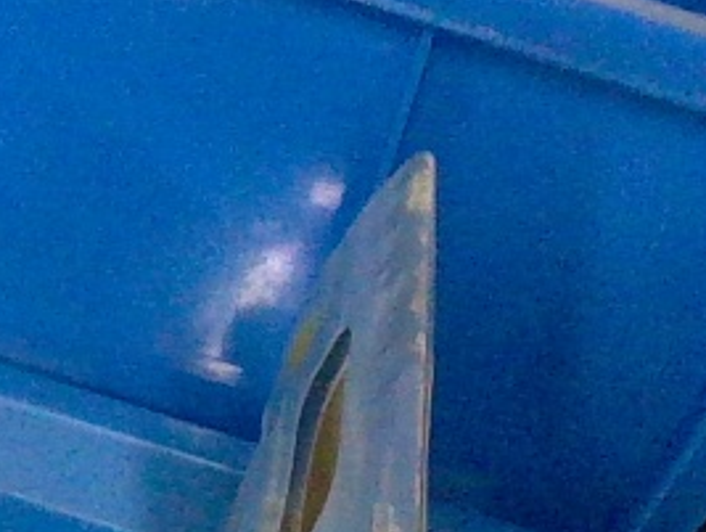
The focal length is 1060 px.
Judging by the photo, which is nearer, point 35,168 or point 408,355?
point 408,355

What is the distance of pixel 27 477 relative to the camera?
11.71 inches

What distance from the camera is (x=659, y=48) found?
0.224 meters

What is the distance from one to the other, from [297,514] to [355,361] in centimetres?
2.5

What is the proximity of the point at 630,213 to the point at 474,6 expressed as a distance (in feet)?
0.203

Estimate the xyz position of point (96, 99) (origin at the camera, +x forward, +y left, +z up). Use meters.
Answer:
(0.255, 0.062, 0.040)

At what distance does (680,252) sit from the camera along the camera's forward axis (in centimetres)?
25.4

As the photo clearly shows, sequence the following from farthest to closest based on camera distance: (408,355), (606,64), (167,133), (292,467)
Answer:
(167,133), (606,64), (292,467), (408,355)

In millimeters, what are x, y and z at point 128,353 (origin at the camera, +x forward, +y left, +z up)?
(296, 63, -24)

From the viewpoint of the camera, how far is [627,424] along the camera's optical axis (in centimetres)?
28.4

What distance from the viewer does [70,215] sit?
27.5cm

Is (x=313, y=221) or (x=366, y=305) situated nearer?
(x=366, y=305)

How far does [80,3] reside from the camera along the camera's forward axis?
24.2cm

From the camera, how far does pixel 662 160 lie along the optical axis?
0.242 m

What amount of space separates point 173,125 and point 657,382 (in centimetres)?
13.7

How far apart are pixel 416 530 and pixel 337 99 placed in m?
0.145

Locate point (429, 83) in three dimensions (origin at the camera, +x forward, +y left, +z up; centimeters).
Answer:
(23.9, -1.6, 4.0)

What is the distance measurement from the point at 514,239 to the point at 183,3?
0.094 meters

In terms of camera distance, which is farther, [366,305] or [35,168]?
[35,168]

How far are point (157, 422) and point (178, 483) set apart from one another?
0.019 metres

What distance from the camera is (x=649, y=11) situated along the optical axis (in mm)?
225

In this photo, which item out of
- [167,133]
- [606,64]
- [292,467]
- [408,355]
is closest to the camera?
[408,355]

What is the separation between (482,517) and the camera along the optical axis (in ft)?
1.005
